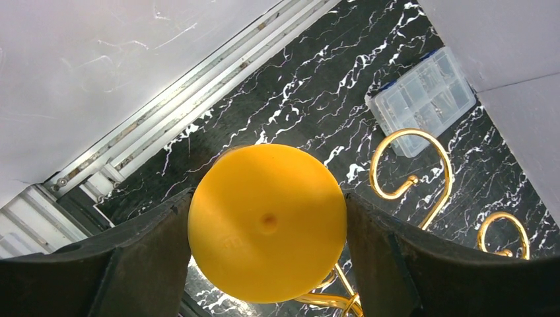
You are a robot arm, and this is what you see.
- Verify: the point at x=369, y=234 has smaller depth from the camera than the point at x=147, y=88. (yes/no)
- Yes.
- How far from the camera would you say the point at x=293, y=269 is? Report lengths in centimeters.
- Looking through the camera, the point at x=293, y=269 is about 12.8 cm away.
- what is distance of the point at x=427, y=146 to the camera
Report lengths in centimeters.
- The point at x=427, y=146 sits 59.5 cm from the camera.
- what depth is the point at x=331, y=214 at
Report lengths in centimeters.
- The distance from the camera to the point at x=331, y=214 is 13.0 cm.
- Distance of the point at x=247, y=49 from the lens? Report lengths in centimeters.
- In this image, the depth of the point at x=247, y=49 is roughly 50.3 cm.
- Camera distance of the point at x=118, y=136? Report lengths in centimeters.
- The camera is separated from the point at x=118, y=136 by 45.7 cm.
- If you measured straight from the point at x=147, y=88 to the point at x=427, y=146 with a ruler, what would you get? Report lengths in centimeters.
- As the crow flies, the point at x=147, y=88 to the point at x=427, y=146 is 54.1 cm.
